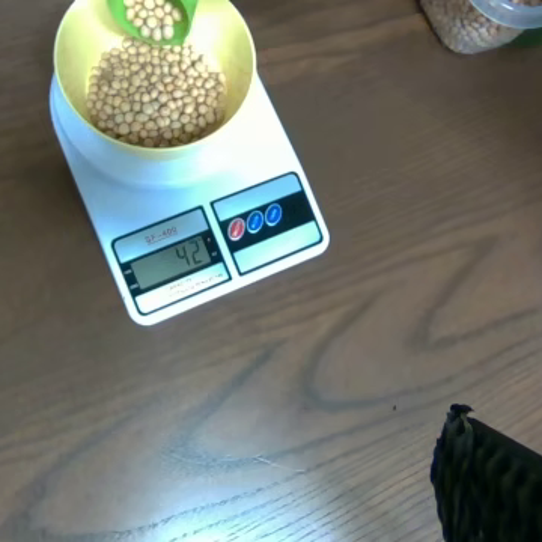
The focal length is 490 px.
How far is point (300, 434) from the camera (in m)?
0.34
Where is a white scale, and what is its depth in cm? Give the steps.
Location: (205, 217)
Edge pixels: (85, 208), (282, 129)
Size in pixels = sqrt((282 - 85)**2 + (208 - 129)**2) = 212 px
Real size ~ 15.0 cm
Distance = focal length * real size / size in pixels = 490 * 15.0 / 212 = 34.7 cm
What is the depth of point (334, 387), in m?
0.34
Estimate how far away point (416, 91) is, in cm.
39.8
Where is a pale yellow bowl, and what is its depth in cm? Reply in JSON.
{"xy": [89, 32], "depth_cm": 30.5}
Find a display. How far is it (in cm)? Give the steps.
Location: (175, 261)
Edge pixels: (136, 276), (204, 249)
Size in pixels = sqrt((204 - 136)**2 + (276 - 249)**2) = 73 px
Real size ~ 5.0 cm
Distance = focal length * real size / size in pixels = 490 * 5.0 / 73 = 33.6 cm
